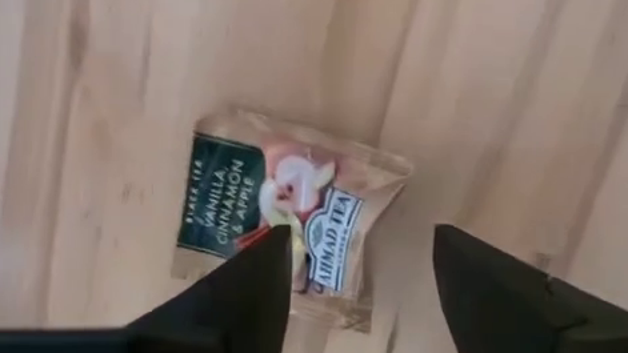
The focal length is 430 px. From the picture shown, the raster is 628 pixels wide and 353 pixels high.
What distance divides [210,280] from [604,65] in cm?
12.8

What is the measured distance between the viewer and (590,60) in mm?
127

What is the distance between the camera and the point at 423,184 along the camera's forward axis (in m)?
0.142

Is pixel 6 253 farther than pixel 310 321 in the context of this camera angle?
Yes

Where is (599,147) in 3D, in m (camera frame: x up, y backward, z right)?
(0.009, -0.130, 0.088)

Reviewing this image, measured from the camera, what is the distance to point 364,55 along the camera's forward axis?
0.457 feet

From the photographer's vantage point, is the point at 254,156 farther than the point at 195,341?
Yes

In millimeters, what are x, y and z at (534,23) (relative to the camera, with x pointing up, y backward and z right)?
(47, -129, 67)

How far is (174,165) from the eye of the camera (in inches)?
6.19

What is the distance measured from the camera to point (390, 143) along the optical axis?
0.142 m

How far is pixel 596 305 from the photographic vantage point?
0.063 meters

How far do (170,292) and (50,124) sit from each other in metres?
0.078

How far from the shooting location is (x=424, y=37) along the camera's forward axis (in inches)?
5.32

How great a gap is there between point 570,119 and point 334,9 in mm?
82

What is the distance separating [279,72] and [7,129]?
0.361ft

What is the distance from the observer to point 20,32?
0.528 feet

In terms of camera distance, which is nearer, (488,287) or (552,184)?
(488,287)
